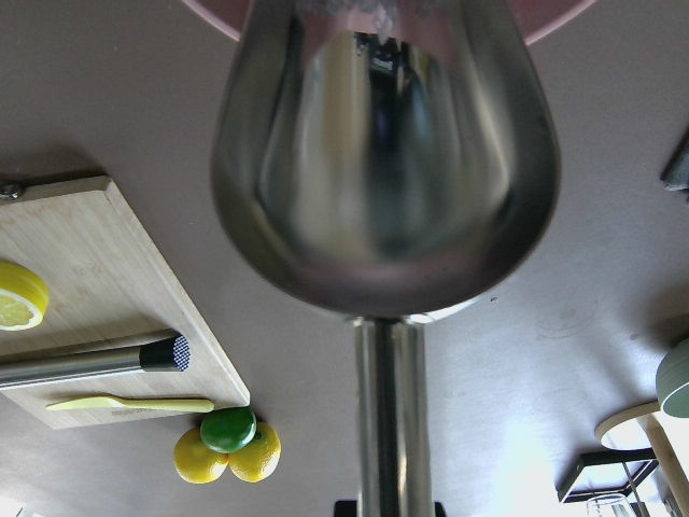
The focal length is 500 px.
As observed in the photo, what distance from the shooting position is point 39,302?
1.244 ft

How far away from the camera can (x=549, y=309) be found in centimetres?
48.6

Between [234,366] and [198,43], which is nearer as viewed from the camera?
[198,43]

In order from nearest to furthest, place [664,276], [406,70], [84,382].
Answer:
[406,70]
[664,276]
[84,382]

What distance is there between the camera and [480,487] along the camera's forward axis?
2.954ft

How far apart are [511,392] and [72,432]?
0.55 m

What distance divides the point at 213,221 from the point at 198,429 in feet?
1.18

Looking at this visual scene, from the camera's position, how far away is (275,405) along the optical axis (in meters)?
0.61

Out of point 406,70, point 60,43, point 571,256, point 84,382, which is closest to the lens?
point 406,70

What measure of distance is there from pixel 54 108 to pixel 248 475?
48.0 cm

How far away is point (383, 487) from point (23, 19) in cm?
28.9

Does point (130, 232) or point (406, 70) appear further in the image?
point (130, 232)

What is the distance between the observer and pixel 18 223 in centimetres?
33.8

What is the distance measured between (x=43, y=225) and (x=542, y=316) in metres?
0.44

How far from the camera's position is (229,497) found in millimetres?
856

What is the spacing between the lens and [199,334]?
0.45 meters

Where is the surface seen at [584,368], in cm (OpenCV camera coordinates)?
(27.9, 13.1, 58.3)

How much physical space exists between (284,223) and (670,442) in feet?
2.57

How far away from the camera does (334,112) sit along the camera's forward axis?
123 mm

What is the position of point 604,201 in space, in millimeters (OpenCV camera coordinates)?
(198, -42, 380)

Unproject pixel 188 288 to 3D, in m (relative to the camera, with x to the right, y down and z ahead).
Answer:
(-0.135, 0.027, 0.427)

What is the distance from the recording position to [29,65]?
0.27 metres
